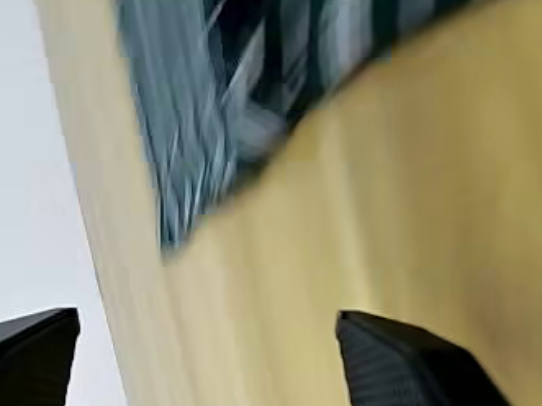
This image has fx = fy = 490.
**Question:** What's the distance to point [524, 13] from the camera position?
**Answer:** approximately 12.9cm

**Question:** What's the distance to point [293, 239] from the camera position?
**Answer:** approximately 22.3cm

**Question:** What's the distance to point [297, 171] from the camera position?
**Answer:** approximately 21.2cm

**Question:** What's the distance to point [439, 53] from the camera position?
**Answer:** approximately 14.8cm

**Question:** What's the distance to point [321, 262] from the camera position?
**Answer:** approximately 20.7cm

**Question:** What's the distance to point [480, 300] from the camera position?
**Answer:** approximately 14.3cm

